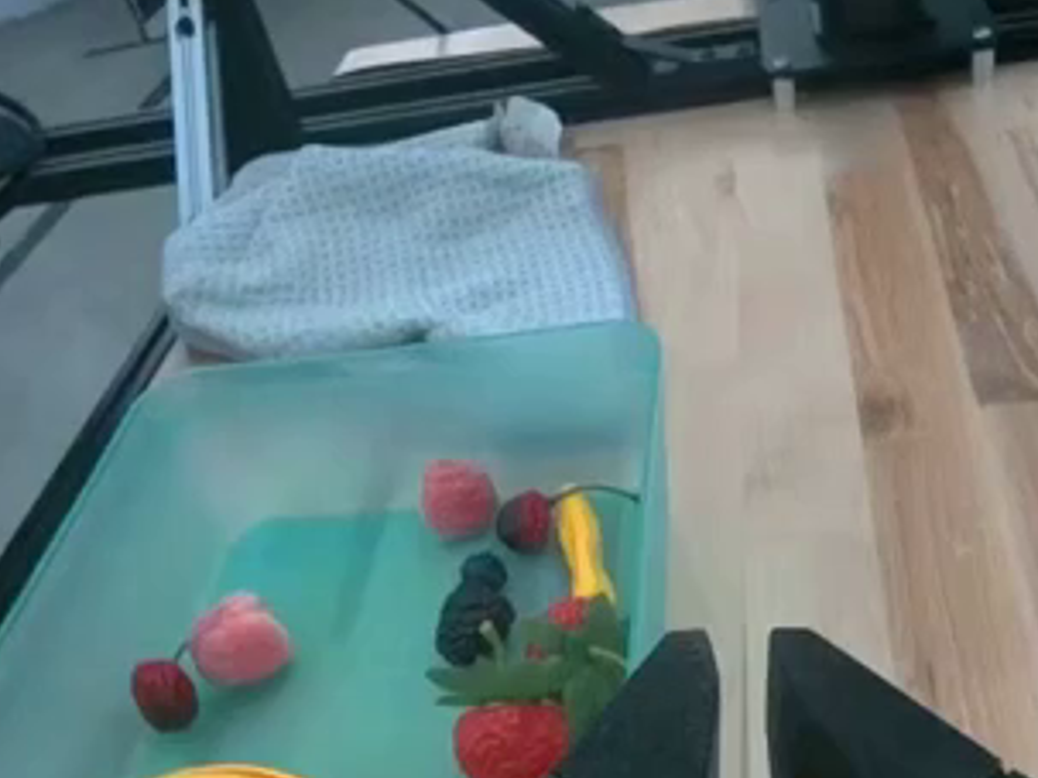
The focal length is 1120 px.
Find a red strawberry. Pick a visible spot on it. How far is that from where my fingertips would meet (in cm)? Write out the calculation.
Where the fingertips would meet: at (740, 666), depth ≈ 10.9 cm
Red strawberry: at (512, 735), depth ≈ 25.6 cm
Ahead = object depth - fingertip depth = 25.6 - 10.9 = 14.7 cm
Right of the fingertips ≈ -3.8 cm
Down from the fingertips ≈ 4.1 cm
Total distance = sqrt(ahead^2 + right^2 + down^2) = sqrt(14.7^2 + (-3.8)^2 + 4.1^2) = 15.7 cm
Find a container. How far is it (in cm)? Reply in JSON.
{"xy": [262, 471], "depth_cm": 42.0}
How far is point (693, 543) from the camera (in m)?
0.39
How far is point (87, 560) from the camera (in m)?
0.36
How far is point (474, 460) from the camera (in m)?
0.41
